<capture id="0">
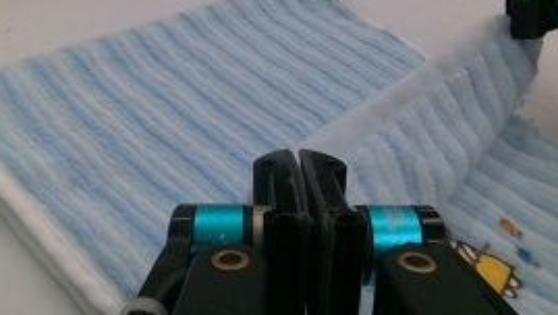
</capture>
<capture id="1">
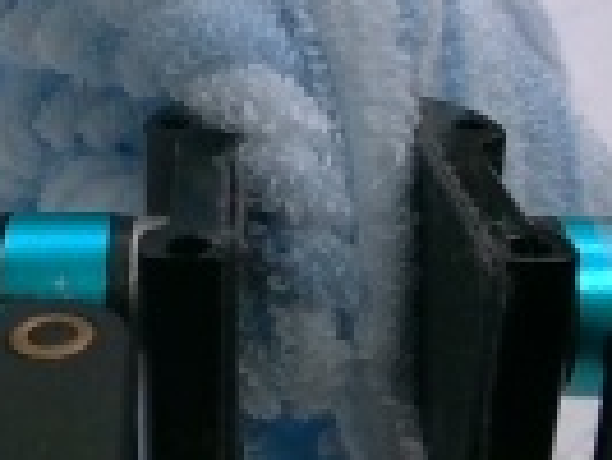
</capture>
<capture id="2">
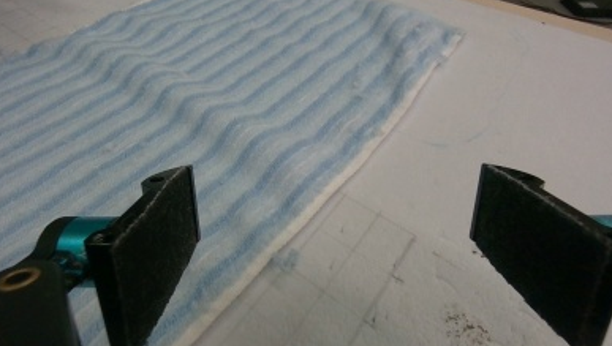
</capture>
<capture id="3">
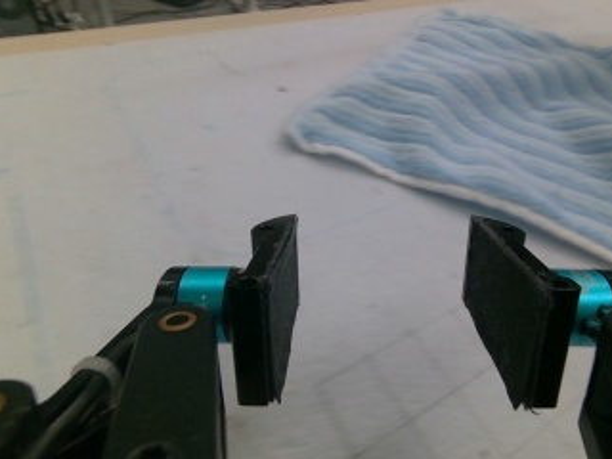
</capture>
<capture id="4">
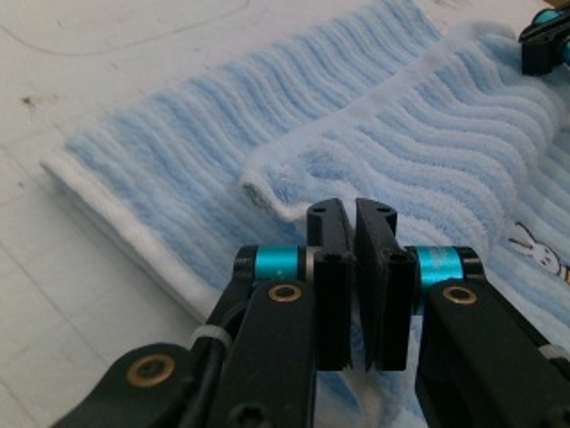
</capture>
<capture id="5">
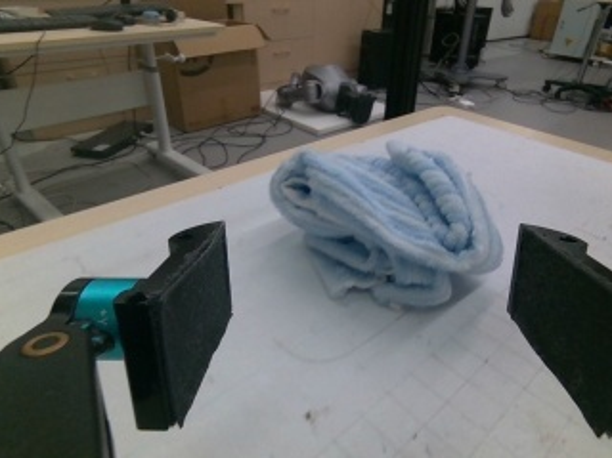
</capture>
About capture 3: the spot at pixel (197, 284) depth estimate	8.0 cm
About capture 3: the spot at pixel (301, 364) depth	13.9 cm
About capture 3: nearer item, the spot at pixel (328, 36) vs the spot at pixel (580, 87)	the spot at pixel (580, 87)
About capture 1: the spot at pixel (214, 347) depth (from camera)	7.9 cm
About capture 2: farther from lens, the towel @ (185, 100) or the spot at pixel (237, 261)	the towel @ (185, 100)
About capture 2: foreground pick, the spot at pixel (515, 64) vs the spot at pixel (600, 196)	the spot at pixel (600, 196)
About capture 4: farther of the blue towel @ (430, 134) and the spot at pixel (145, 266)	the blue towel @ (430, 134)
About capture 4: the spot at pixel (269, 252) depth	8.7 cm
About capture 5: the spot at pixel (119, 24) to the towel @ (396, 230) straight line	134.7 cm
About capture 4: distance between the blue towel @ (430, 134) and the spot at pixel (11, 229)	17.5 cm
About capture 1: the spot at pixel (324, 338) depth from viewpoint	9.7 cm
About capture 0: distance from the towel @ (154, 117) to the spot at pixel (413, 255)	16.9 cm
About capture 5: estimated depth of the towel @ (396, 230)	26.1 cm
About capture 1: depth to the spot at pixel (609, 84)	35.0 cm
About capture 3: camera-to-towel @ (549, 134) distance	24.5 cm
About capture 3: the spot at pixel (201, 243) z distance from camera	17.2 cm
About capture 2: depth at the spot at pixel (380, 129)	21.0 cm
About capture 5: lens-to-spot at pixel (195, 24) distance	146.5 cm
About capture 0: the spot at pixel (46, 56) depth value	22.8 cm
